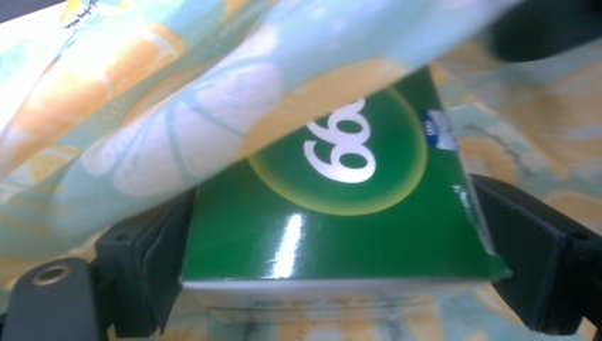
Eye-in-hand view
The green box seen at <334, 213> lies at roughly 6.7 cm from the camera.
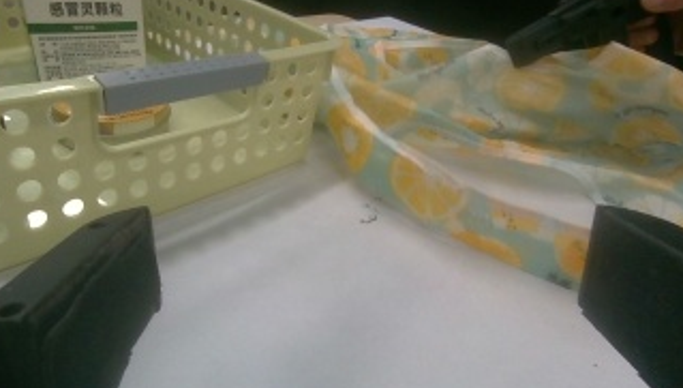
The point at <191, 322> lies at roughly 18.9 cm from the camera.
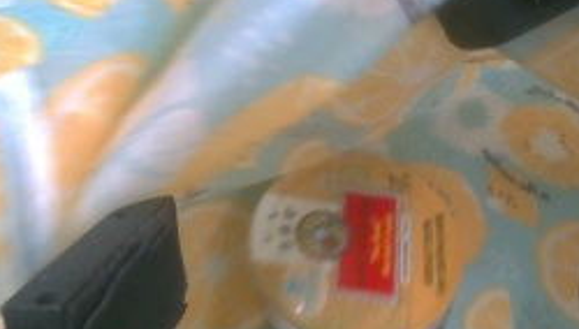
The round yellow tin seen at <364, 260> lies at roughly 16.4 cm from the camera.
